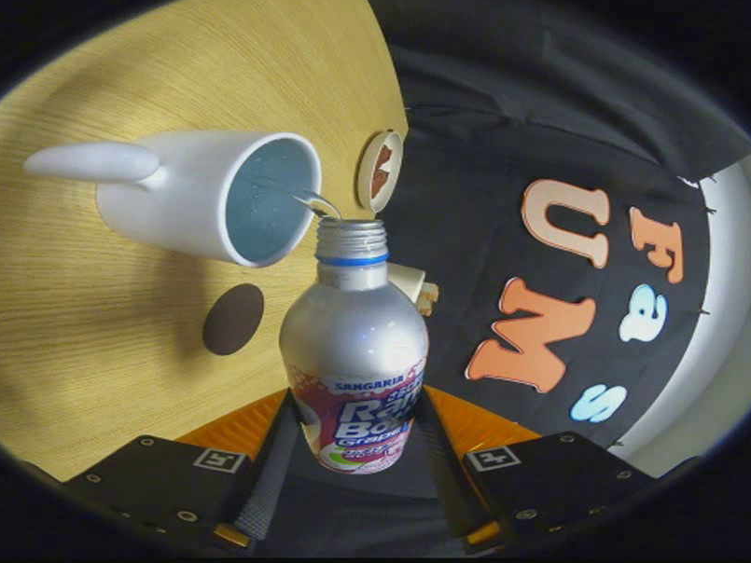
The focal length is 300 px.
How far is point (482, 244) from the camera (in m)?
0.744
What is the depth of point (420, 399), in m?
0.137
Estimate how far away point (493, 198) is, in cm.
73.6
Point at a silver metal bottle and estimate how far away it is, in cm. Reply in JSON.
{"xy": [352, 329], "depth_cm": 10.5}
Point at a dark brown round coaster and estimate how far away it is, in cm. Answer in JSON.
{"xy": [233, 318], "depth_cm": 32.2}
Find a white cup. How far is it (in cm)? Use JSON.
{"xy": [191, 194], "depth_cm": 11.1}
